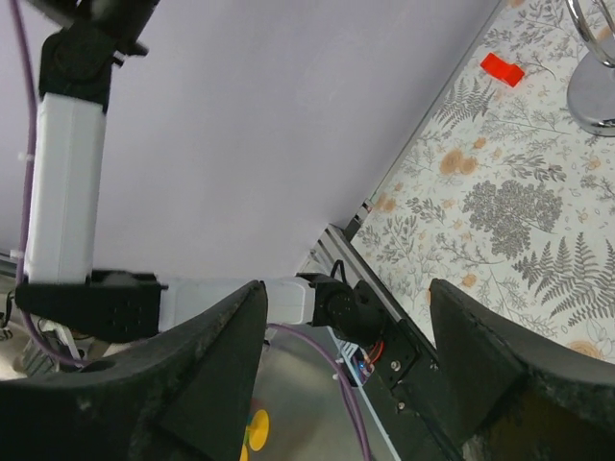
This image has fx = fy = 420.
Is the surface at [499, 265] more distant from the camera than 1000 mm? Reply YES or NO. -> NO
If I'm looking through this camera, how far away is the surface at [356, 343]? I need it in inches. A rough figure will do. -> 24 in
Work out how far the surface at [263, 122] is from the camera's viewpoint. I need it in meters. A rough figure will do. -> 0.77 m
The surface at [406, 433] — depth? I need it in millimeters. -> 524 mm
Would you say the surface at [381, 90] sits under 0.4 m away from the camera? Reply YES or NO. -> NO
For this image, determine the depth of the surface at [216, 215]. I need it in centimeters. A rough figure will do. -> 83 cm
